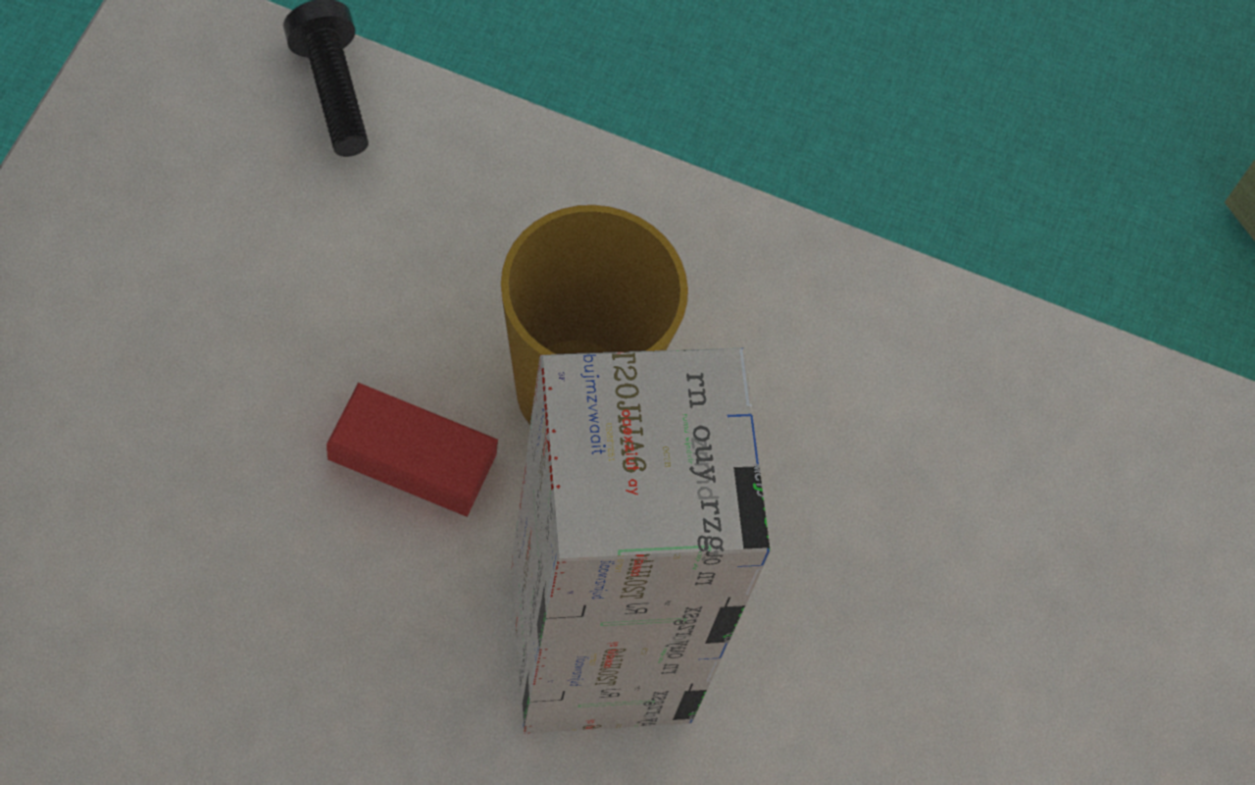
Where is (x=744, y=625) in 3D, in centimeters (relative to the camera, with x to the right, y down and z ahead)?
(4.7, 9.3, 82.2)

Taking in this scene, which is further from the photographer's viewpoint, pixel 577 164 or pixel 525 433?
pixel 577 164

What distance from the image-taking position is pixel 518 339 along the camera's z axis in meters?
0.77

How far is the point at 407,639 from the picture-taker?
2.645 feet

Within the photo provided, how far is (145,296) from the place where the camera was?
0.86m

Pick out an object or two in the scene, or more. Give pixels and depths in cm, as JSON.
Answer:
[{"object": "cup", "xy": [588, 289], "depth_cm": 83.3}, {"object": "box", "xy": [634, 535], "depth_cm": 62.9}]

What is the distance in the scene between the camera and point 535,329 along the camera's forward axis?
0.84 metres

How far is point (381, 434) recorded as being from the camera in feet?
2.69

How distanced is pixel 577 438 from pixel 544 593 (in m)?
0.06

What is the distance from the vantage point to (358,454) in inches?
32.19

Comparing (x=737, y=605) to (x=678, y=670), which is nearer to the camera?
(x=737, y=605)

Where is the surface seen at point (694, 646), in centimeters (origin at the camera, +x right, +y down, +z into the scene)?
(2.3, 8.8, 71.3)

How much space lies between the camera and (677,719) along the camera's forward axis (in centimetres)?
79.6

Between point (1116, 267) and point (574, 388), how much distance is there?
108.9 centimetres

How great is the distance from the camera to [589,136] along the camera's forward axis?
0.91 m

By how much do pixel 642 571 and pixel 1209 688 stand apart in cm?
30.6

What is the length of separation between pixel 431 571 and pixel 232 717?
0.314 ft

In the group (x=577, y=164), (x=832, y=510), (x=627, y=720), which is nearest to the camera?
(x=627, y=720)
